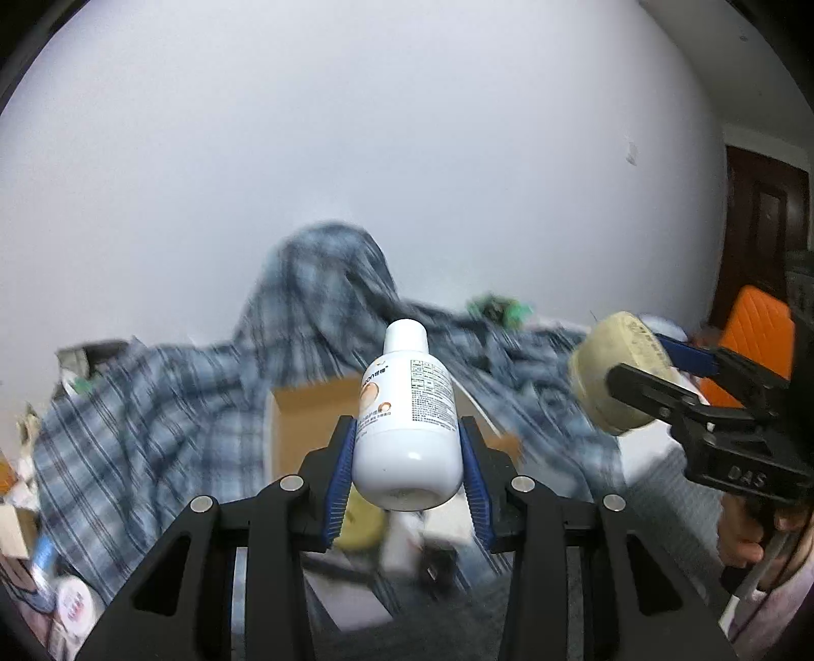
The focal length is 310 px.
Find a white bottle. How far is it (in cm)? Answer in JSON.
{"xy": [408, 464], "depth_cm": 8.9}
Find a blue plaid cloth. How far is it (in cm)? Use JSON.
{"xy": [168, 427], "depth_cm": 30.6}
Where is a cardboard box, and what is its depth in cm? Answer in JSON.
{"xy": [300, 416], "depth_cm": 40.2}
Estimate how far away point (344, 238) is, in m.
0.431
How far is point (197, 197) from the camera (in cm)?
40.2
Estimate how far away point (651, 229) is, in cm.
104.4
